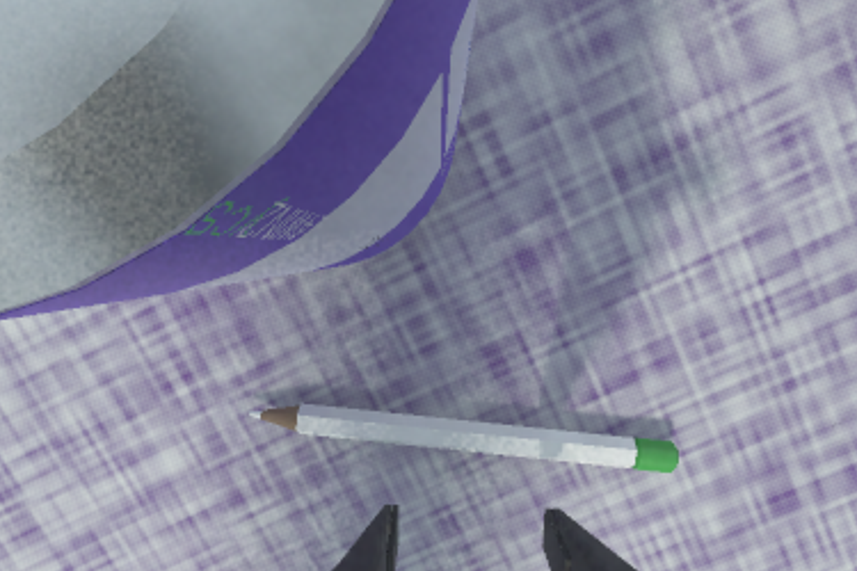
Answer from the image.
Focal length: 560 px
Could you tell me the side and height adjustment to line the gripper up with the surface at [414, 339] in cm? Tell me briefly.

1.4 cm left and 3.9 cm up, roughly.

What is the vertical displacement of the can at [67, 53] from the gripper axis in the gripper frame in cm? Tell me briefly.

Around 7.3 cm up, I think.

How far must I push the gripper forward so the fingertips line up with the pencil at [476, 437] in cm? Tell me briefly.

1.6 cm.

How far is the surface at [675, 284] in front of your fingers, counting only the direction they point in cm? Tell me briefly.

Approx. 2.4 cm.

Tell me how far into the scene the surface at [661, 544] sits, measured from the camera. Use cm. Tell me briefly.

Depth: 15.4 cm.

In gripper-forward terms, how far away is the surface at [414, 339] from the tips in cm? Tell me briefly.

Looks like 2.4 cm.

